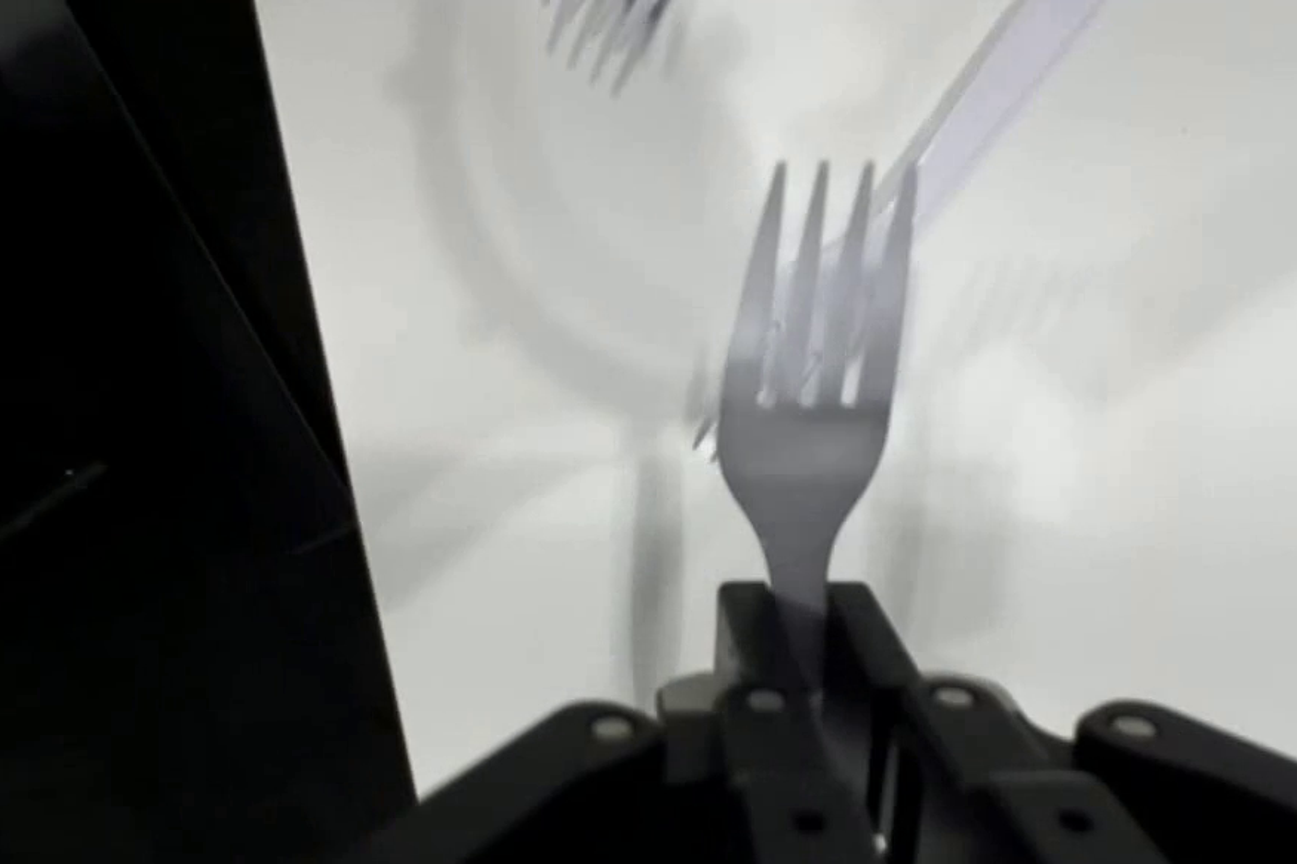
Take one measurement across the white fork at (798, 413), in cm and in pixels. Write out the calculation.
Real size ~ 2.5 cm
Edge pixels: (718, 400), (888, 428)
Apparent size = sqrt((888 - 718)**2 + (428 - 400)**2) = 172 px
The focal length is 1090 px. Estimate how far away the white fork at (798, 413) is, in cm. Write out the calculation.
Distance from the camera = focal length * real size / apparent size = 1090 * 2.5 / 172 = 15.8 cm
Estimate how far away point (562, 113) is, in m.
0.23
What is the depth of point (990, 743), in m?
0.12
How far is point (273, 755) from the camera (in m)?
1.10
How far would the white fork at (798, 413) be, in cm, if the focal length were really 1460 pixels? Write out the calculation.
Distance from the camera = focal length * real size / apparent size = 1460 * 2.5 / 172 = 21.2 cm
